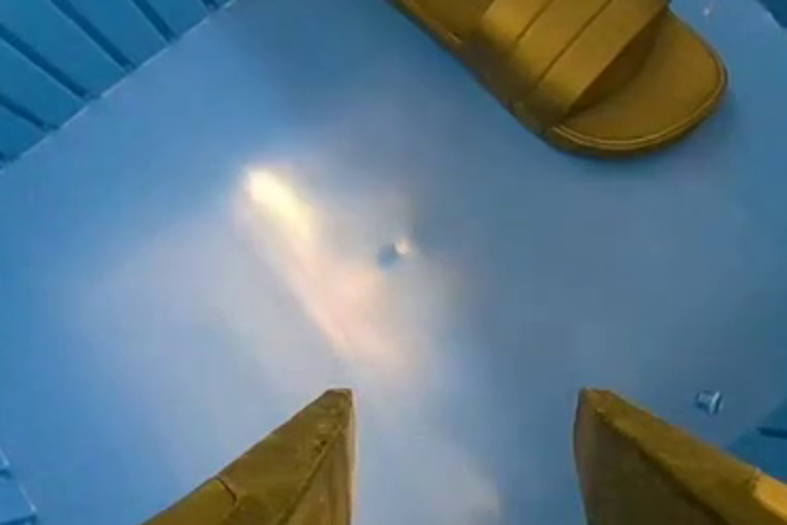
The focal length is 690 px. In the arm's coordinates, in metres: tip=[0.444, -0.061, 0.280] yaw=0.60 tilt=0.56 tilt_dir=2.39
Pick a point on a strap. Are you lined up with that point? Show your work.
Strap: at (572, 11)
Going straight down, the gripper lands at: (488, 424)
Offset right in the image ≈ 0.044 m
Offset up in the image ≈ 0.194 m
Image right, in the arm's axes = (cos(yaw), sin(yaw)) = (cos(0.60), sin(0.60)) = (0.825, 0.565)
Image up, in the arm's axes = (-sin(yaw), cos(yaw)) = (-0.565, 0.825)
Move = offset right × image right + offset up × image up = 0.044 × (0.825, 0.565) + 0.194 × (-0.565, 0.825) = (-0.073, 0.185) m
Goal = tip + move = (0.444, -0.061) + (-0.073, 0.185) = (0.371, 0.124) m
Distance to move = √((-0.073)² + 0.185²) = 0.199 m
Lined up (within 0.02 m)? 0.199 ≥ 0.02, so no
